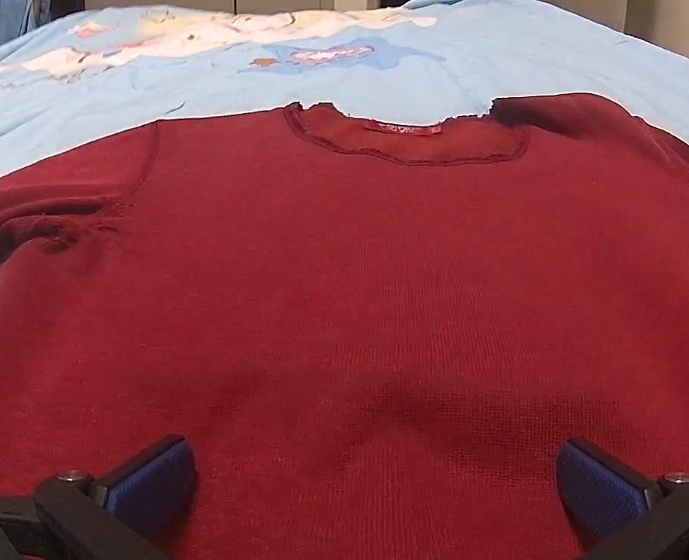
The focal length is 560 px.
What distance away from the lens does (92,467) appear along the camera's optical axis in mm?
146

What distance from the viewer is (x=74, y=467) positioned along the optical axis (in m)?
0.15

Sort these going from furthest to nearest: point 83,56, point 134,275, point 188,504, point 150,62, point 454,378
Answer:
point 83,56, point 150,62, point 134,275, point 454,378, point 188,504

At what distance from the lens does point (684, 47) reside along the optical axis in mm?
1936

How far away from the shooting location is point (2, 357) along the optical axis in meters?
0.18

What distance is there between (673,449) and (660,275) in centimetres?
9.1

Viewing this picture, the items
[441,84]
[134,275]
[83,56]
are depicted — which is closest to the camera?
[134,275]

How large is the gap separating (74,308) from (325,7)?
277.8cm

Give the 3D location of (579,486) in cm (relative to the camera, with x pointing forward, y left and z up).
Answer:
(12.1, -5.6, -4.9)

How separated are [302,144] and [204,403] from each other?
0.23 meters

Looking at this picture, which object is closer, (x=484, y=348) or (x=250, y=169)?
(x=484, y=348)

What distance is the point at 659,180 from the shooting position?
29.7 centimetres

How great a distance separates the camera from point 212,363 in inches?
7.35

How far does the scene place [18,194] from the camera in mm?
283

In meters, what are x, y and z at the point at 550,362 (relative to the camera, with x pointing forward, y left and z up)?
(0.176, -0.068, -0.027)

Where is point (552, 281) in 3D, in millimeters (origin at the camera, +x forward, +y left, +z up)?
(217, -83, 0)

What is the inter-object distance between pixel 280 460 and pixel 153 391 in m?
0.05

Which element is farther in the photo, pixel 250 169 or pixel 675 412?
pixel 250 169

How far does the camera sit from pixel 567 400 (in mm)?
164

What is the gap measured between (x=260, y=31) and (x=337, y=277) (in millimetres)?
1085

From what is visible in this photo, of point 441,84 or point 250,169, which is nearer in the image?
point 250,169

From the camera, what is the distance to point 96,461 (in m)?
0.15
